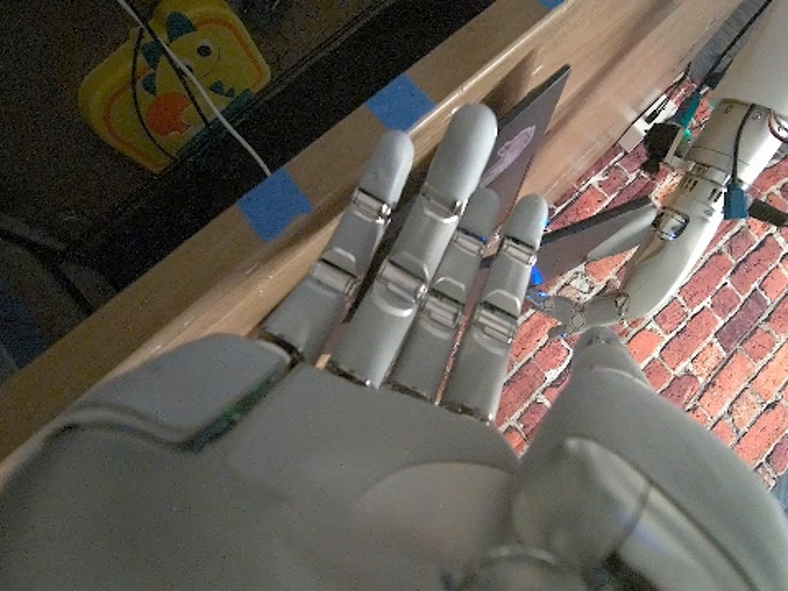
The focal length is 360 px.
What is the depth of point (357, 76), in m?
0.938
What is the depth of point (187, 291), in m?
0.132
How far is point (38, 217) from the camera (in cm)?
81.6
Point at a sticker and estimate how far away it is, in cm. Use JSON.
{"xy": [276, 202], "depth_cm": 14.2}
